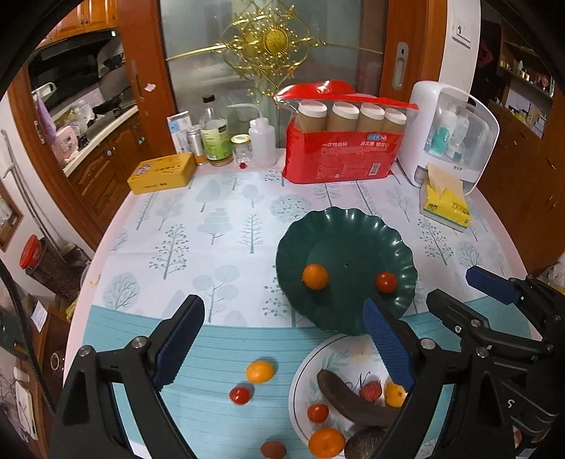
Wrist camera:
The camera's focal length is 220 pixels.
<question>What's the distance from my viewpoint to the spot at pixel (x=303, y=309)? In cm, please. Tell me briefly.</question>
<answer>The spot at pixel (x=303, y=309) lies at roughly 29.2 cm from the camera.</answer>
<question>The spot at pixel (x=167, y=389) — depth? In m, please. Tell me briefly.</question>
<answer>The spot at pixel (x=167, y=389) lies at roughly 0.229 m from the camera.</answer>
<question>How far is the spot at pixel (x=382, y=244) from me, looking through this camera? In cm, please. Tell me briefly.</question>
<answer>The spot at pixel (x=382, y=244) sits 37.1 cm from the camera.</answer>
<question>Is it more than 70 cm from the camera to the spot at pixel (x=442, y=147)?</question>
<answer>no</answer>
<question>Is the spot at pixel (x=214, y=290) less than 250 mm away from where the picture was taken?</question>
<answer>no</answer>
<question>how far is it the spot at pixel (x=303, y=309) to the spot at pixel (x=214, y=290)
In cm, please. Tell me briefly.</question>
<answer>From the spot at pixel (x=303, y=309) to the spot at pixel (x=214, y=290) it is 14.7 cm.</answer>
